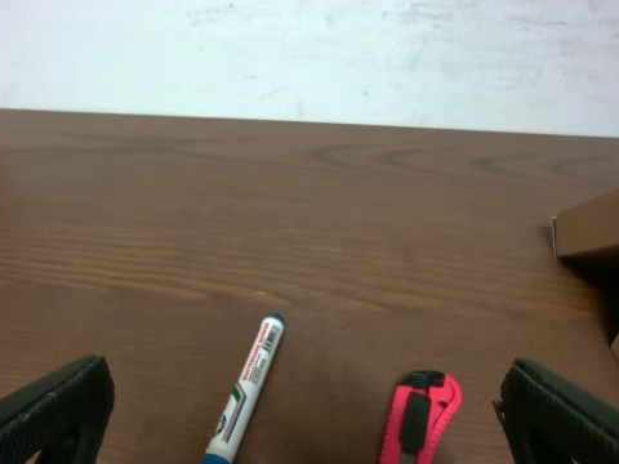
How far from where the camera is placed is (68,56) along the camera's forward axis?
562mm

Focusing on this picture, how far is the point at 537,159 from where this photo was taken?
0.518 meters

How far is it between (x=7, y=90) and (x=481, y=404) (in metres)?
0.720

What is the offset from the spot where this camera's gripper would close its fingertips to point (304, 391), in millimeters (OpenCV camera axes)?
(0, 64, 162)

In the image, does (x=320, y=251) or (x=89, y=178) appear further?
(x=89, y=178)

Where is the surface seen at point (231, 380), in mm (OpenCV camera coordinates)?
(-49, 93, 261)

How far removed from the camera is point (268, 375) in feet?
0.867

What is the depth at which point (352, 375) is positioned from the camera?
266 mm

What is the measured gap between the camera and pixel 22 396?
2.85 inches

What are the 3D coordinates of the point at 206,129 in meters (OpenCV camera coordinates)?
(-0.140, -0.139, 0.567)

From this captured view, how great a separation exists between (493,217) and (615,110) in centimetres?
28.8

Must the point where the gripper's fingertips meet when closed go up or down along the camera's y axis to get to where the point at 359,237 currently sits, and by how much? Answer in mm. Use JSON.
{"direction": "up", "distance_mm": 28}

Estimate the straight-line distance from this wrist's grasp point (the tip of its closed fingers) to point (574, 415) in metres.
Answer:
0.054

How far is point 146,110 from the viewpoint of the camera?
0.599 meters

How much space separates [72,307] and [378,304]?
0.228m

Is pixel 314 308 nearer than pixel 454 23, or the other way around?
pixel 314 308

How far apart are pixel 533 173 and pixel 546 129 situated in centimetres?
12.0

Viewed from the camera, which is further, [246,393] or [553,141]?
[553,141]

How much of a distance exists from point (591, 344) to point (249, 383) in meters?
0.235

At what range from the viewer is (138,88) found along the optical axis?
1.909 feet

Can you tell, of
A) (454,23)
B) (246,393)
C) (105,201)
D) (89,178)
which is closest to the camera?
(246,393)

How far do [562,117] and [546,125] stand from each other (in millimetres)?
21

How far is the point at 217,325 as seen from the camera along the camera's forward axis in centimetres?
29.7

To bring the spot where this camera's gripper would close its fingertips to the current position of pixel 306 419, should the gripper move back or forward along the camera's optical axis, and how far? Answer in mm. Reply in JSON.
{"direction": "forward", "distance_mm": 147}

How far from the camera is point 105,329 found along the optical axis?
291mm

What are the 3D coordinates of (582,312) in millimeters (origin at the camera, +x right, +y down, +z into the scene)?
(204, 60, 315)

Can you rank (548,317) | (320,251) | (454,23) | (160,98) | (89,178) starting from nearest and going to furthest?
(548,317)
(320,251)
(89,178)
(454,23)
(160,98)
